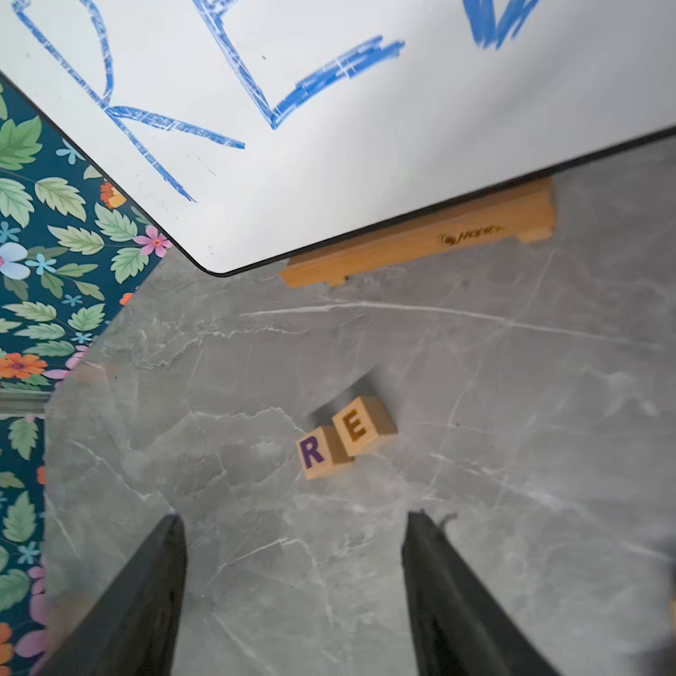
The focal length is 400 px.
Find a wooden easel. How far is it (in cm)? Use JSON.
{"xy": [510, 214], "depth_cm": 22.1}
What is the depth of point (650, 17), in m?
0.156
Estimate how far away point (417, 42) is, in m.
0.189
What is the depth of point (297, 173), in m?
0.270
